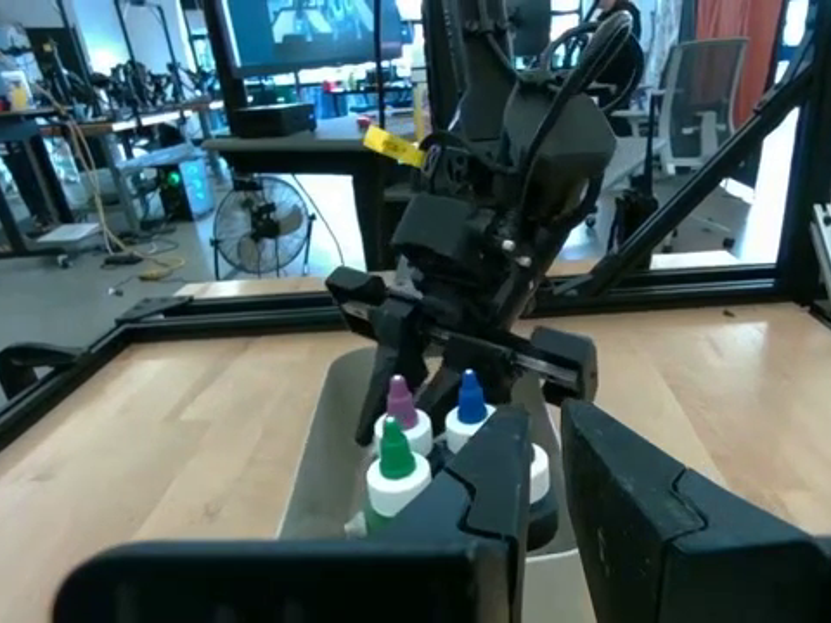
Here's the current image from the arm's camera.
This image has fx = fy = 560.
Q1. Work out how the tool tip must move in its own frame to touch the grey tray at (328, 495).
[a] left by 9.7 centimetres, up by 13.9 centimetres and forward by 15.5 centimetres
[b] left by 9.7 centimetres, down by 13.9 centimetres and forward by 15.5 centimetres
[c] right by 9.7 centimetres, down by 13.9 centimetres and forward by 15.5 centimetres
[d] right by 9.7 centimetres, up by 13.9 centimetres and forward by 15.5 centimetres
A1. [b]

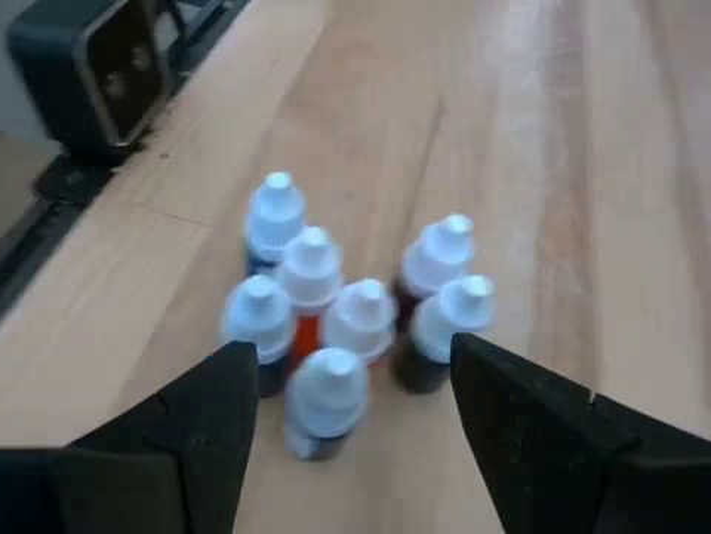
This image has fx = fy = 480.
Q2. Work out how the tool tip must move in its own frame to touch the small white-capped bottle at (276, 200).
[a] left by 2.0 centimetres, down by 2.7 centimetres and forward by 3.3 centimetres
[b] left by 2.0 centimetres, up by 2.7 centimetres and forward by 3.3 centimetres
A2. [b]

